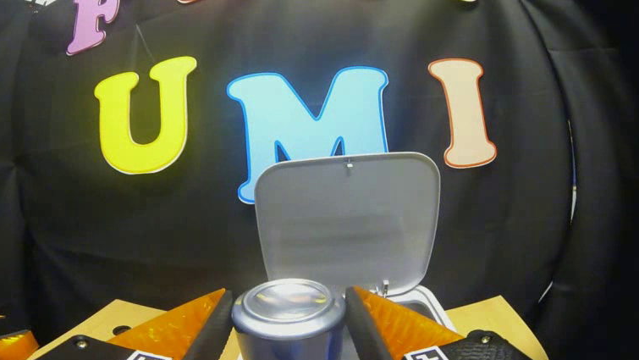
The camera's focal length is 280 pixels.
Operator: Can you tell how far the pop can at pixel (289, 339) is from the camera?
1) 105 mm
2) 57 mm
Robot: 1)
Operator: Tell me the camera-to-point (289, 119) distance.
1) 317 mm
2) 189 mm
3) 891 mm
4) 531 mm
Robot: 4)
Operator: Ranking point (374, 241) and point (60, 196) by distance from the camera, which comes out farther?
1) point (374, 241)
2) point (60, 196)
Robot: 2)
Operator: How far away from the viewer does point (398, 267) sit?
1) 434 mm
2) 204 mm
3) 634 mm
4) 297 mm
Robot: 4)
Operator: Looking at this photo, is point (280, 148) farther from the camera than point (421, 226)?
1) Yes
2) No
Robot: 1)
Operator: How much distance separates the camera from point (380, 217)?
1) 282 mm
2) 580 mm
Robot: 1)
